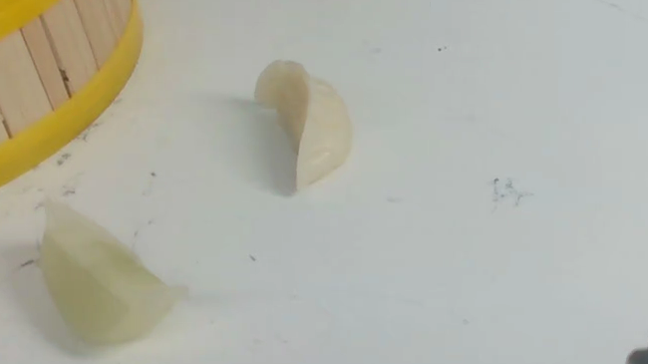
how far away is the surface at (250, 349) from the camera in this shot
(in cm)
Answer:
~27.4 centimeters
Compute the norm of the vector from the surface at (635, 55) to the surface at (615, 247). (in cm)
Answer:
~11.1 centimeters
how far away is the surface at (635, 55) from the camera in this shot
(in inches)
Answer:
~14.3 inches
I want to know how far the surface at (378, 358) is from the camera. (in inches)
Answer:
~10.5 inches
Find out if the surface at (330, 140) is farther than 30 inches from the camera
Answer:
nope
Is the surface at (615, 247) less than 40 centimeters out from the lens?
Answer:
yep
